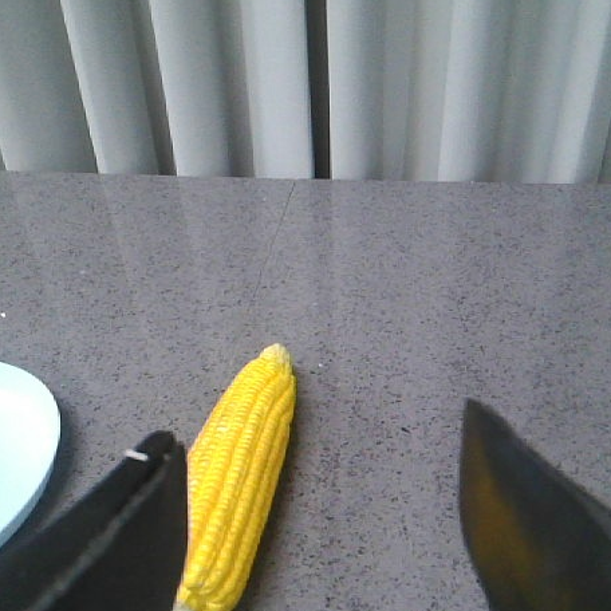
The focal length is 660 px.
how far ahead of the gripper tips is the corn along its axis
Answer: 18.4 cm
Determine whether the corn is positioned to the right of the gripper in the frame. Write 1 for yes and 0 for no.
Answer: 0
